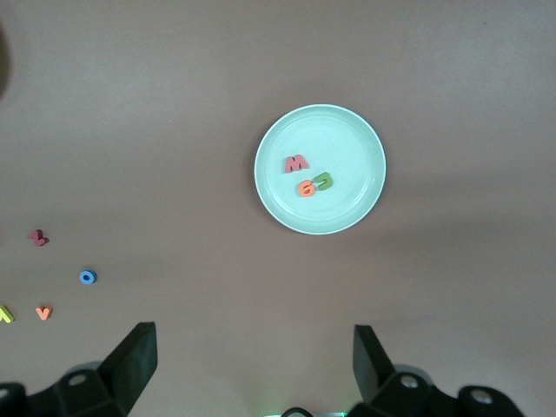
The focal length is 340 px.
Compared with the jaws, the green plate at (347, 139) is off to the right.
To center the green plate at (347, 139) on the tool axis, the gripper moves 12 cm right and 13 cm up.
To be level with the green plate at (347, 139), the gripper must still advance 36 cm.
